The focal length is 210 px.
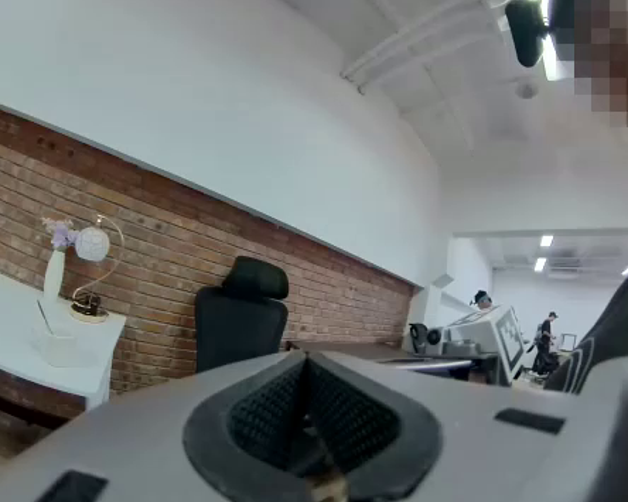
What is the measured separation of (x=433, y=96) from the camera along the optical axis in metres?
1.692

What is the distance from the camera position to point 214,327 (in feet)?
2.994

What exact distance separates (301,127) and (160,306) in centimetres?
128.2

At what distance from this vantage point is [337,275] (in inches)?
62.70

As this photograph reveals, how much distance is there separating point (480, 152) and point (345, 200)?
2200 millimetres

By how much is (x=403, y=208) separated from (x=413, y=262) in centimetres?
56.4

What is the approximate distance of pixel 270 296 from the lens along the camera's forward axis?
3.546ft

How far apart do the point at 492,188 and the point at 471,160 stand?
530 millimetres

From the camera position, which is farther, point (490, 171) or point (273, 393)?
point (490, 171)

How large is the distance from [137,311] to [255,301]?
58.6 centimetres

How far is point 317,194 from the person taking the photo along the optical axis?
1.296 meters

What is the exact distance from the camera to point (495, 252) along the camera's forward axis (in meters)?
4.330

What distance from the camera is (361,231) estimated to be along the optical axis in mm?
1562

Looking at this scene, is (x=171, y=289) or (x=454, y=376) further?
(x=171, y=289)

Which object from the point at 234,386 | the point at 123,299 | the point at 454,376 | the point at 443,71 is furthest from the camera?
the point at 443,71

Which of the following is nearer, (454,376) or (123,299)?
(454,376)

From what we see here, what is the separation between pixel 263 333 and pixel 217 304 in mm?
295

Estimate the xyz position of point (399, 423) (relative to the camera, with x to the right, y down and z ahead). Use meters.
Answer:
(0.026, 0.052, 0.053)

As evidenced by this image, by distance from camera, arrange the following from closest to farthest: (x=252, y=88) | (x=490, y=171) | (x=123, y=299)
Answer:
(x=123, y=299) → (x=252, y=88) → (x=490, y=171)

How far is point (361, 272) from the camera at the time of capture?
5.785 feet

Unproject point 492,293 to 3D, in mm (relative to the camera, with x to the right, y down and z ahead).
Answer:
(5280, 1275, 5247)

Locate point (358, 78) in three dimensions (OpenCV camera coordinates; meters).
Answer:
(0.385, -1.442, 1.477)

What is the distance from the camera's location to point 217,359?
34.63 inches
